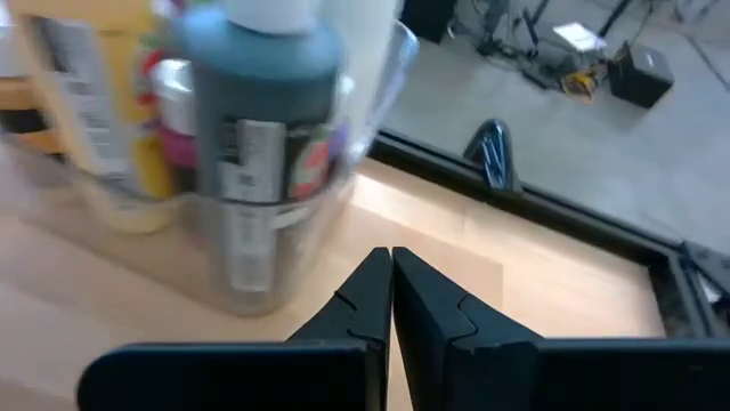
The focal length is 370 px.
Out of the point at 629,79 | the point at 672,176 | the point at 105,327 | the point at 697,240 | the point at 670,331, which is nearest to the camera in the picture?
the point at 105,327

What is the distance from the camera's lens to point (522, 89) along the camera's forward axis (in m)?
2.236

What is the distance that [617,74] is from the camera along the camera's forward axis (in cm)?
244.2

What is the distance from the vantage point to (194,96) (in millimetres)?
114

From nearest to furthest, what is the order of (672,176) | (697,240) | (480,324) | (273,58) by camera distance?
(480,324), (273,58), (697,240), (672,176)

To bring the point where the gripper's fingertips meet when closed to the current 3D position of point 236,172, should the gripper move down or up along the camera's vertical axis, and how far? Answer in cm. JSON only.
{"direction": "up", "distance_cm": 2.9}

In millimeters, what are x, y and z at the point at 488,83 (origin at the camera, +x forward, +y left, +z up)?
(2191, -747, 702)

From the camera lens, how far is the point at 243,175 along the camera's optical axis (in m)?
0.127

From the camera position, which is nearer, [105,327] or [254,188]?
[254,188]

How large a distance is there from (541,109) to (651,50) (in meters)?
1.212

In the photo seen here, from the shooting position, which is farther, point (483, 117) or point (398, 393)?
point (483, 117)

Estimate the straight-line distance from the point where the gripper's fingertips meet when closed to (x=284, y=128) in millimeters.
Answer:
55

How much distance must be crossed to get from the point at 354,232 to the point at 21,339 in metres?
0.174

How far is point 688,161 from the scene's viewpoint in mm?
2084

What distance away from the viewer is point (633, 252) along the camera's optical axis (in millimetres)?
280

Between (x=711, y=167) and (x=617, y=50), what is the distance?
104.3cm

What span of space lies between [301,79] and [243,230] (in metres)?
0.067

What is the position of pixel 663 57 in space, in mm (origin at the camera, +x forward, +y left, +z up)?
(2517, -2066, 992)

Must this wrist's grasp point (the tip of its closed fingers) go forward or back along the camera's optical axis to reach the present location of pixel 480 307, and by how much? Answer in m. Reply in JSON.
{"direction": "back", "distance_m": 0.040}

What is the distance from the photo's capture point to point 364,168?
286mm

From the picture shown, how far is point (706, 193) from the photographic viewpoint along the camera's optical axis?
6.251ft

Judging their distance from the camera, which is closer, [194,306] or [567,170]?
[194,306]

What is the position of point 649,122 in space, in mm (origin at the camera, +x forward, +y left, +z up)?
(2285, -1789, 495)

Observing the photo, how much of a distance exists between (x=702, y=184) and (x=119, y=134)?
103.44 inches

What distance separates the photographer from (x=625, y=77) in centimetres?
235.7

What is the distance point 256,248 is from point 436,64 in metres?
2.280

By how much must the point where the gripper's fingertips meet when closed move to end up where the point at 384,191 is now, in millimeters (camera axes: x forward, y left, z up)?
(167, -6, 27)
